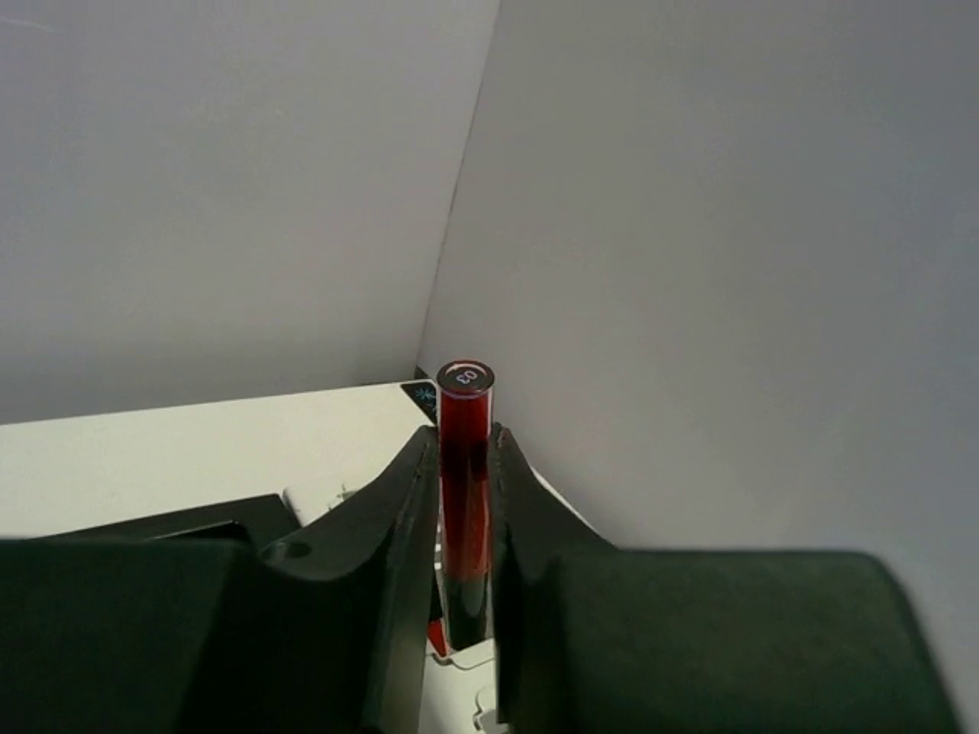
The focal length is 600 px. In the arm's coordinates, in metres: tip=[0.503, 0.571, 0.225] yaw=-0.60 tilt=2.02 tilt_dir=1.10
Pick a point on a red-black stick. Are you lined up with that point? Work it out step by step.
Red-black stick: pixel (462, 474)
Going straight down, the gripper lands at: (464, 442)
Gap right in the picture ~ 0.001 m
Gap up in the picture ~ -0.004 m
Picture right, in the arm's axes = (cos(yaw), sin(yaw)) = (cos(-0.60), sin(-0.60)) = (0.825, -0.565)
Picture up, in the arm's axes = (-sin(yaw), cos(yaw)) = (0.565, 0.825)
Move = gap right * picture right + gap up * picture up = 0.001 * (0.825, -0.565) + (-0.004) * (0.565, 0.825) = (-0.001, -0.004) m
Goal = tip + move = (0.503, 0.571) + (-0.001, -0.004) = (0.502, 0.567) m
Distance to move = sqrt((-0.001)**2 + (-0.004)**2) = 0.004 m
Lined up (within 0.02 m)? 0.004 < 0.02, so yes
